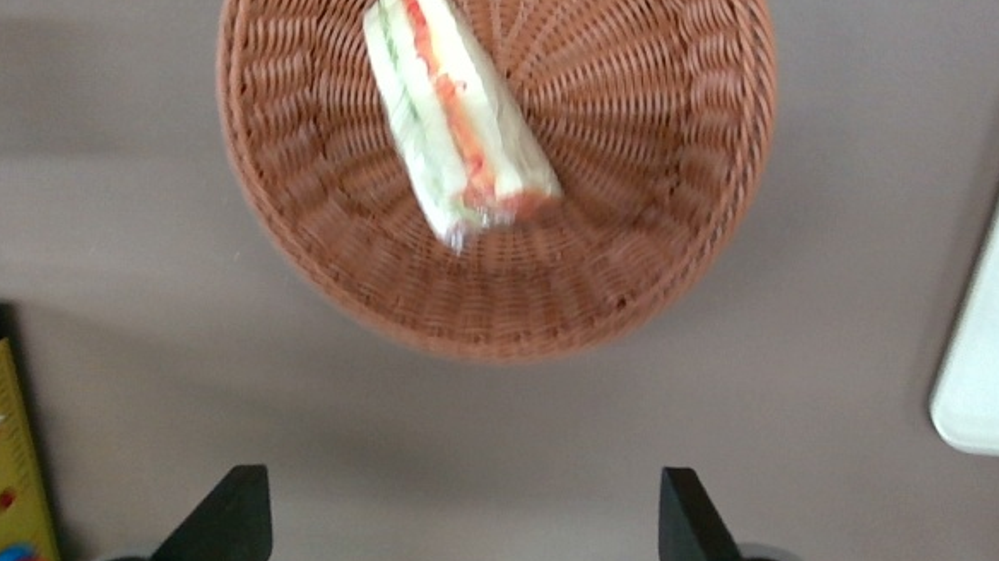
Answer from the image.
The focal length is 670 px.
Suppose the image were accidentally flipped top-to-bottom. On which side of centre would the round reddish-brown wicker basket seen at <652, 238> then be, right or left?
right
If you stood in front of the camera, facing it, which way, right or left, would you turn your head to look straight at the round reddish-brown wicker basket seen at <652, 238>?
left
